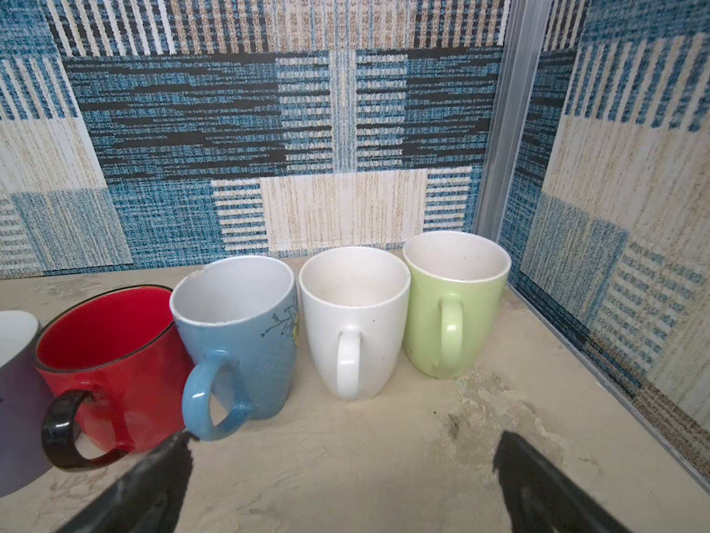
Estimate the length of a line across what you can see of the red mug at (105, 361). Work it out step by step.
True size ~ 10.9 cm
Opposite edges: (87, 299), (131, 451)
Size in the image = sqrt((131 - 87)**2 + (451 - 299)**2) = 158 px
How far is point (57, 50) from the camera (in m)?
0.369
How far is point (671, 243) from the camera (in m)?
0.263
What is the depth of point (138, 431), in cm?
21.2
